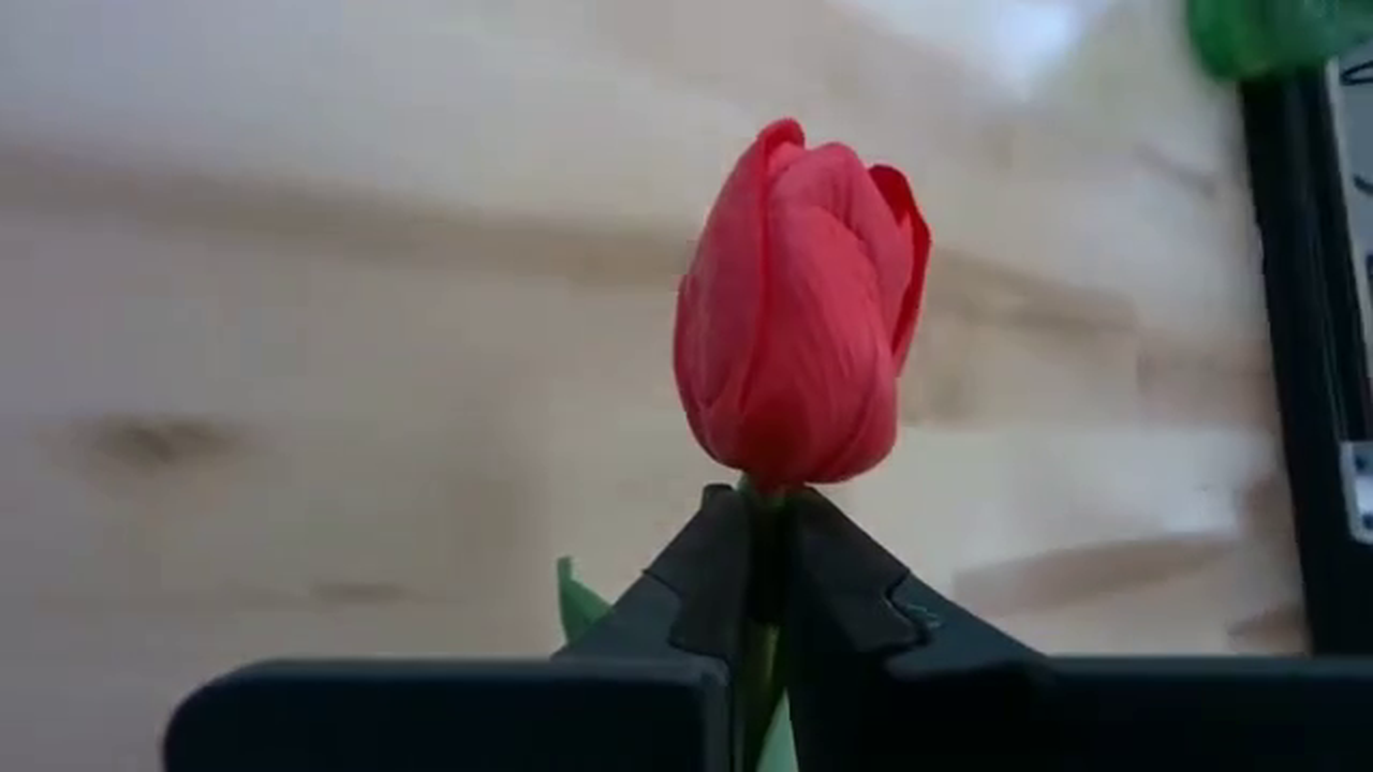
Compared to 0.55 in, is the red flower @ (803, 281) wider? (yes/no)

yes

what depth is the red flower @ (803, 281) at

Approximately 8.3 cm.

